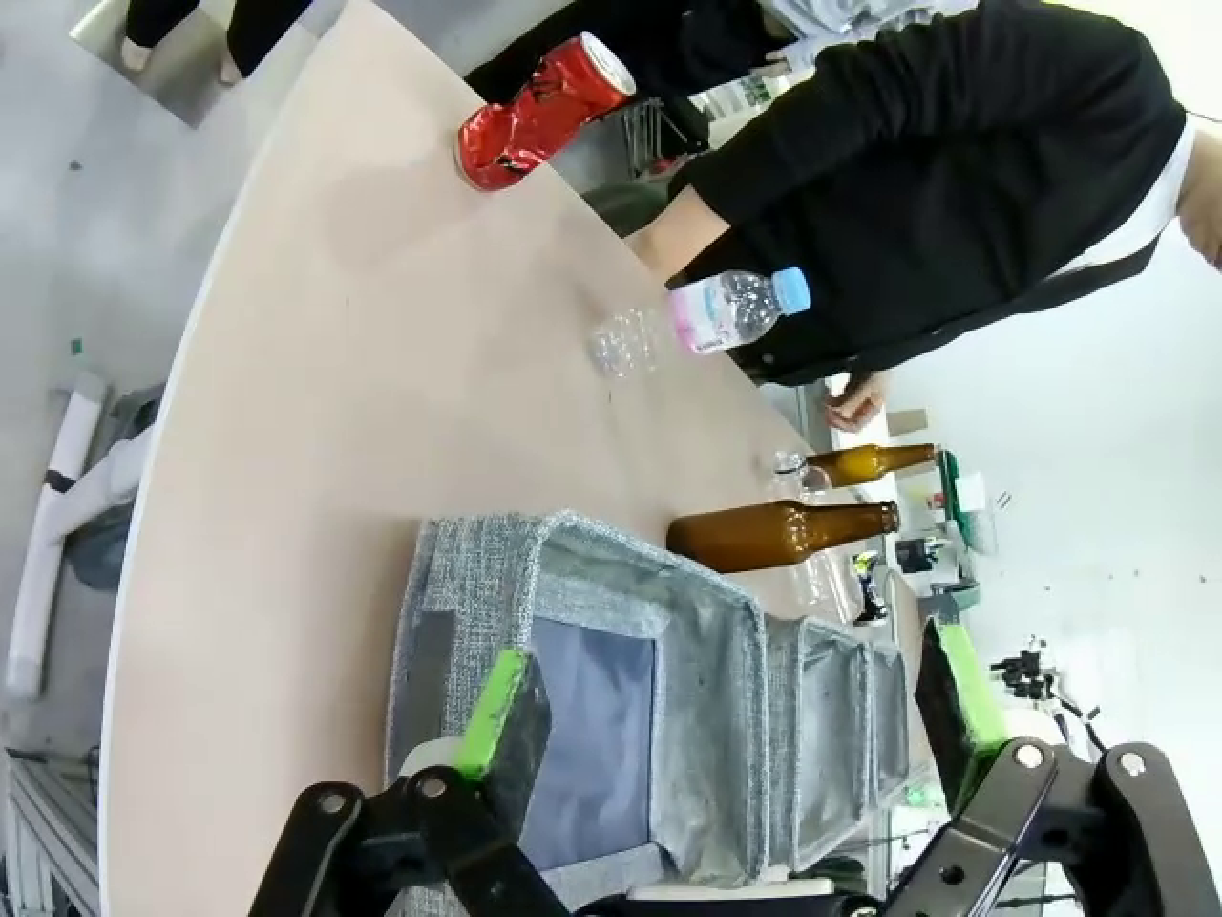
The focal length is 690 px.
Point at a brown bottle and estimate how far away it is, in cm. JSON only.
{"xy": [778, 533], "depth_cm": 53.1}
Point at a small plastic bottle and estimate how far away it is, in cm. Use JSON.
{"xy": [728, 310], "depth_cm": 47.3}
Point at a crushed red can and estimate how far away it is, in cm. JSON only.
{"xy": [579, 85], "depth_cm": 36.8}
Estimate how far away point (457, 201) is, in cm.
42.7
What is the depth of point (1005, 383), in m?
2.675
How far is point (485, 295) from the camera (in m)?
0.437
